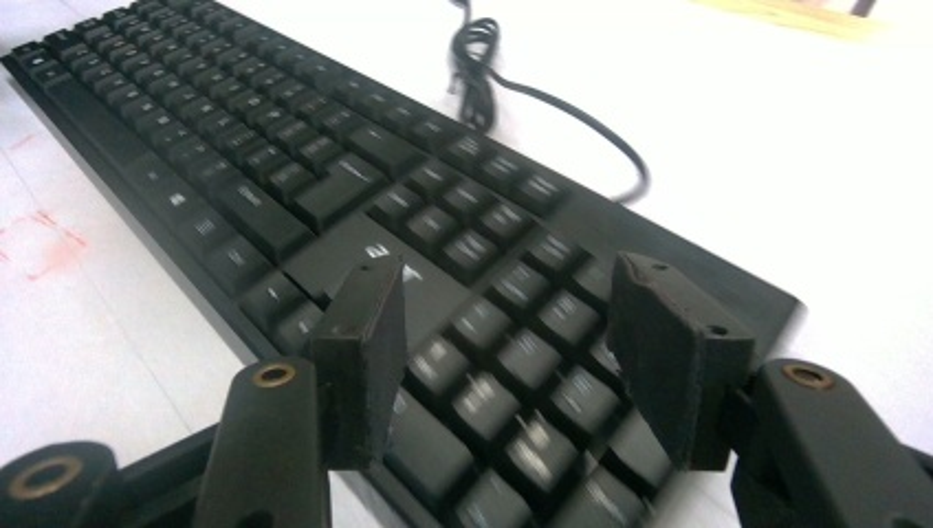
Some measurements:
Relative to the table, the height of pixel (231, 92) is 0.8 in.
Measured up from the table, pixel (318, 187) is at 0.8 in.
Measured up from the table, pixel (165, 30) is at 0.7 in.
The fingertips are 2.2 in off the table.
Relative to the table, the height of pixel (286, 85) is 0.9 in.
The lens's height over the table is 5.7 in.
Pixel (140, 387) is 0.0 in above the table.
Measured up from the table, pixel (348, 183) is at 0.8 in.
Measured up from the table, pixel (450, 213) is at 0.8 in.
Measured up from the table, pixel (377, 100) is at 0.9 in.
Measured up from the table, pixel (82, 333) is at 0.0 in.
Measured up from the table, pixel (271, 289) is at 0.7 in.
